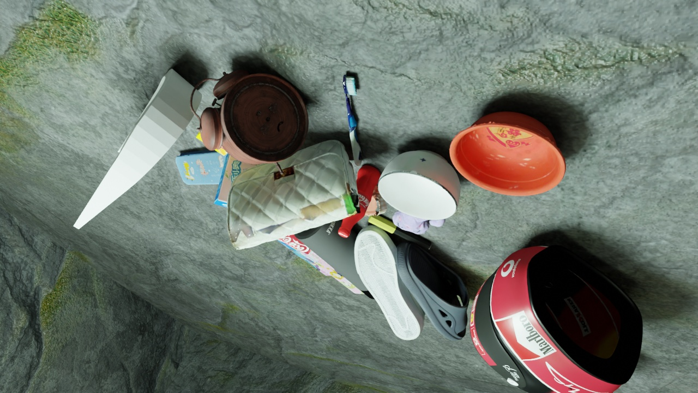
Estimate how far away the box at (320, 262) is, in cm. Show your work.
Opposite edges: (285, 237), (358, 294)
Actual size across the line of sight ≈ 21.8 cm
Size in the image = √((358 − 285)² + (294 − 237)²) = 93 px
Focal length ≈ 500 px
Depth = focal length × actual size / size in the image = 500 × 21.8 / 93 = 117.2 cm
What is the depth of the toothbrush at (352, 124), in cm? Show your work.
Opposite edges: (348, 72), (355, 165)
Actual size across the line of sight ≈ 12.8 cm
Size in the image = √((355 − 348)² + (165 − 72)²) = 93 px
Depth = focal length × actual size / size in the image = 500 × 12.8 / 93 = 68.8 cm
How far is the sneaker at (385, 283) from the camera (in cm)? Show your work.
Opposite edges: (364, 227), (411, 339)
Actual size across the line of sight ≈ 23.8 cm
Size in the image = √((411 − 364)² + (339 − 227)²) = 121 px
Depth = focal length × actual size / size in the image = 500 × 23.8 / 121 = 98.3 cm
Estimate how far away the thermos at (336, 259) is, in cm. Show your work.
Opposite edges: (297, 233), (372, 298)
Actual size across the line of sight ≈ 19.8 cm
Size in the image = √((372 − 297)² + (298 − 233)²) = 99 px
Depth = focal length × actual size / size in the image = 500 × 19.8 / 99 = 100.0 cm
